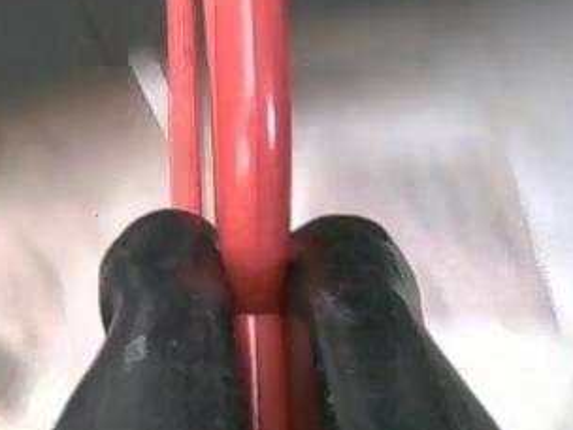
As for the spot at (x=357, y=347) and the spot at (x=453, y=302), the farther away is the spot at (x=453, y=302).
The estimated depth of the spot at (x=540, y=317) from the camera is 0.871 m.
By my estimate, the spot at (x=100, y=29) is 0.878 m from the camera.
Measured from the camera, the spot at (x=534, y=231) is 0.934 m away.
A string stretched from the spot at (x=540, y=317) to the spot at (x=100, y=29) would measure 0.595 m.
The range from the camera to the spot at (x=38, y=266) is 1.063 m.
